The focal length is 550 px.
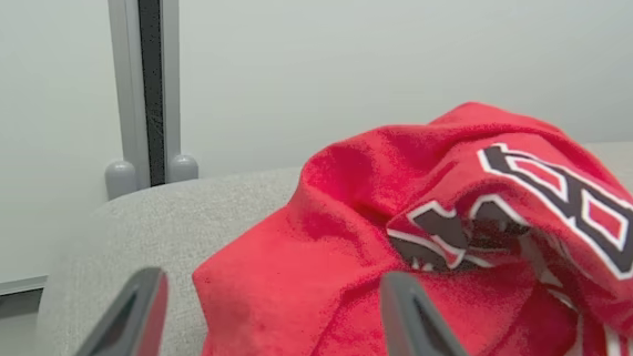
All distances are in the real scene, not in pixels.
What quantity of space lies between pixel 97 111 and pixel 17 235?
0.639 feet

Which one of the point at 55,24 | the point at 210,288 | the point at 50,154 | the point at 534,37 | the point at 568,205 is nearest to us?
the point at 568,205

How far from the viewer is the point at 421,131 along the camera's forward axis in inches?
9.42

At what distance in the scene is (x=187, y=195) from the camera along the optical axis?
0.410m

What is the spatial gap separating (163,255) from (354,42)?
0.474 m

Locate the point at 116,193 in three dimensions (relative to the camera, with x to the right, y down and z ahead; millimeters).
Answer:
(-258, 19, 685)

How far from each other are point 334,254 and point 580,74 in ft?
2.773

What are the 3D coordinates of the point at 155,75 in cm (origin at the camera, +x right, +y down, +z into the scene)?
(-19.2, -12.0, 65.2)

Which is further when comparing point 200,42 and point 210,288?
point 200,42

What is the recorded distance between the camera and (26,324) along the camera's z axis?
717 mm

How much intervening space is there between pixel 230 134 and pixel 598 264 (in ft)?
1.938

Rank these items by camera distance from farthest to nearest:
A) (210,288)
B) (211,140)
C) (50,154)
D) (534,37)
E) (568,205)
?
(534,37) → (211,140) → (50,154) → (210,288) → (568,205)

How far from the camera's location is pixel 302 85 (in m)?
0.730

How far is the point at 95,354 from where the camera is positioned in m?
0.077

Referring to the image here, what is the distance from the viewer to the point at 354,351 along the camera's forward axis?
0.611 ft

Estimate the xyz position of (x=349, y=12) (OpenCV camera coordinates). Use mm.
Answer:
(39, -202, 708)

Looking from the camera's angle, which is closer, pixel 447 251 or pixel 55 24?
pixel 447 251

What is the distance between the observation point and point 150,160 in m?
0.706

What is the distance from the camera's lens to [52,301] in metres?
0.342

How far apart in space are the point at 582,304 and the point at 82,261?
0.299 metres

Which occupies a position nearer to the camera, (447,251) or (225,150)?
(447,251)

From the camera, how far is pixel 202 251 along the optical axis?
0.337m

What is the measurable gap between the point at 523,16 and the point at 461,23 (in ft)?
0.338
